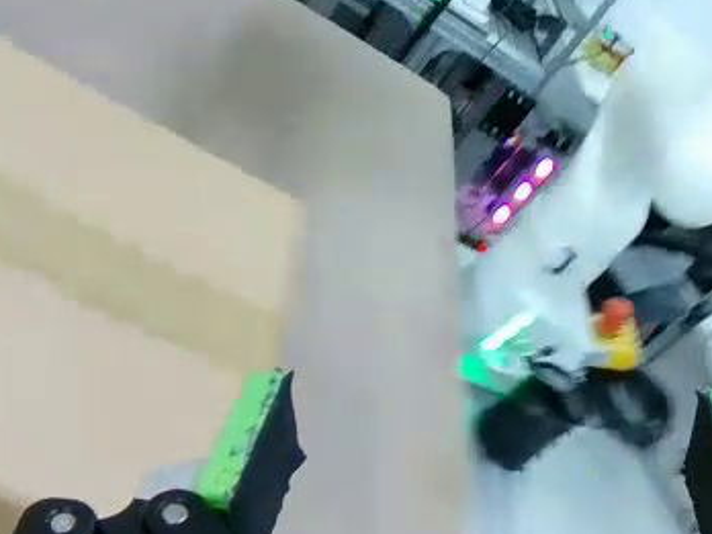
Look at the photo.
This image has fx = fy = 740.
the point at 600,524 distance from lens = 80 centimeters
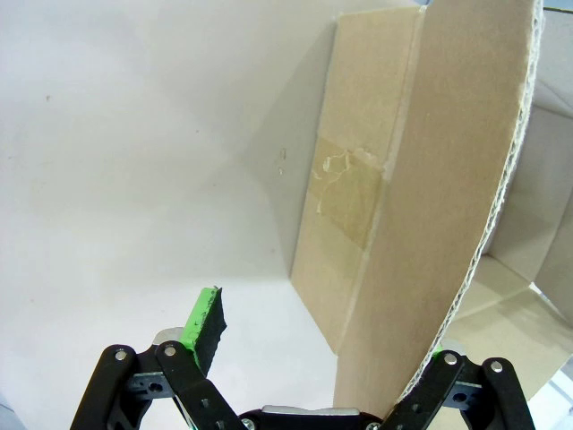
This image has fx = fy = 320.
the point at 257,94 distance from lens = 23 centimeters
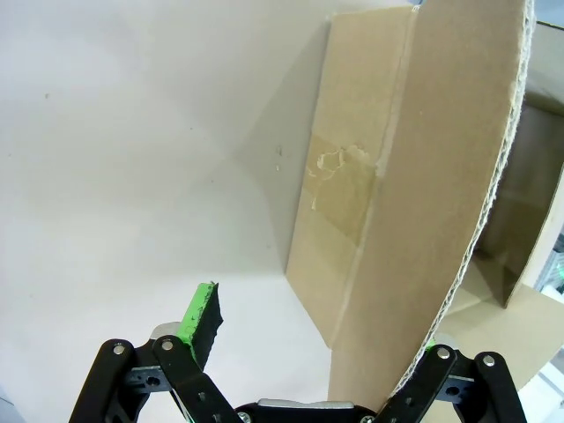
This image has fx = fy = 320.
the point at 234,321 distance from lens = 33 centimeters
